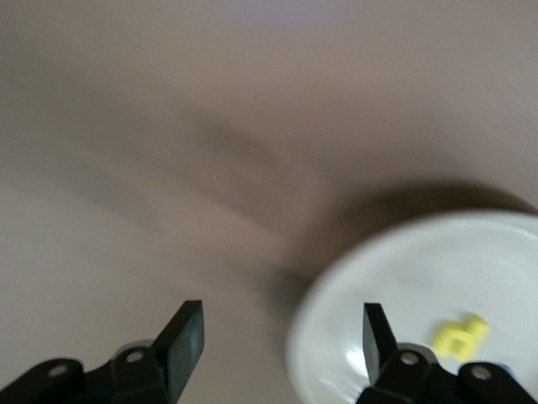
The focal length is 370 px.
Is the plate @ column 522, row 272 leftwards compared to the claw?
No.
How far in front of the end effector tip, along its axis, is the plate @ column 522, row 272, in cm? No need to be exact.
5cm more.
